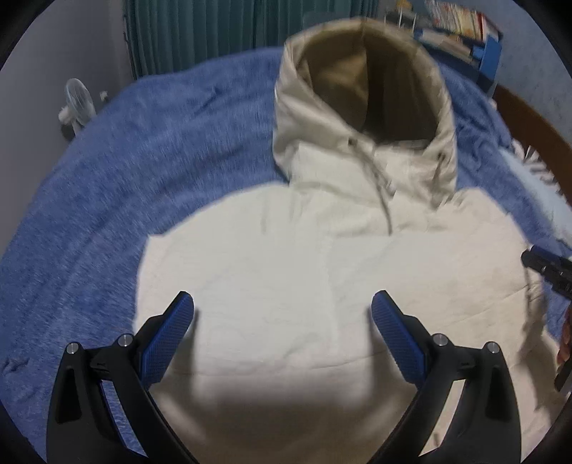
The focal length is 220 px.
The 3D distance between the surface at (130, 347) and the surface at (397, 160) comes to 30.3 centimeters.
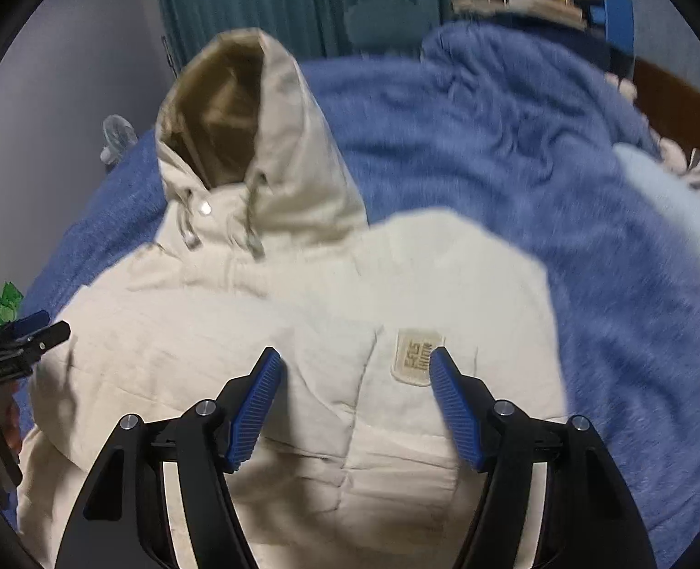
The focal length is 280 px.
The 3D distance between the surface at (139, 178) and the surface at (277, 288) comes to 63.9 centimeters.
